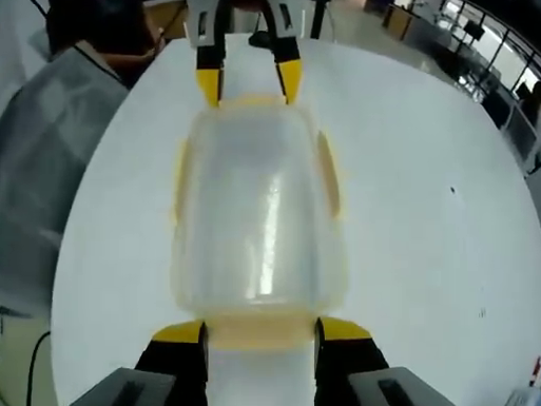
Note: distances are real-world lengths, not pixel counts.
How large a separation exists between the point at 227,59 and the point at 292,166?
0.342m

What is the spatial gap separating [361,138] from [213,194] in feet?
0.771

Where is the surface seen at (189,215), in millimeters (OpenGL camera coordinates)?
(-77, -12, -202)

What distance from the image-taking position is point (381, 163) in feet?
0.953

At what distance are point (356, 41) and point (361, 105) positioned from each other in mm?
3147

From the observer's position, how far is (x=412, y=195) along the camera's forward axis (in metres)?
0.271

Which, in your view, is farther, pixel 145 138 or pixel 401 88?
pixel 401 88

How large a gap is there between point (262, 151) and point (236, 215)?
0.075m

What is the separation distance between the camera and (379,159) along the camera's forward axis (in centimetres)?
29.4

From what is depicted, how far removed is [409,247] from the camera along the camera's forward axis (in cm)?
23.4

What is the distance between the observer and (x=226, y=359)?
0.167 metres

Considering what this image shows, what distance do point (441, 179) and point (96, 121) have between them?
0.626m

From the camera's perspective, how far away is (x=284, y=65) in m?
0.170

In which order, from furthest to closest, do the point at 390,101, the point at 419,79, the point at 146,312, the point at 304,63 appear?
1. the point at 419,79
2. the point at 304,63
3. the point at 390,101
4. the point at 146,312

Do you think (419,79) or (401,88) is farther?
(419,79)

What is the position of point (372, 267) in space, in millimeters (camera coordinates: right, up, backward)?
(113, -69, -220)

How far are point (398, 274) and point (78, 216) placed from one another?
40.9 centimetres

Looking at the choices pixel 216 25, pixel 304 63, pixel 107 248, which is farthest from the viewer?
pixel 304 63

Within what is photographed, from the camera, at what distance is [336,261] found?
0.722 feet

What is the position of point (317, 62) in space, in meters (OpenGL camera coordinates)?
(0.109, 0.317, -0.425)

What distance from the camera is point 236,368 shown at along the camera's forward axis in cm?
16.3

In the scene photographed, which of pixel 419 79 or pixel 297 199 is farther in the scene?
pixel 419 79

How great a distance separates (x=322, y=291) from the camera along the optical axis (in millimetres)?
204
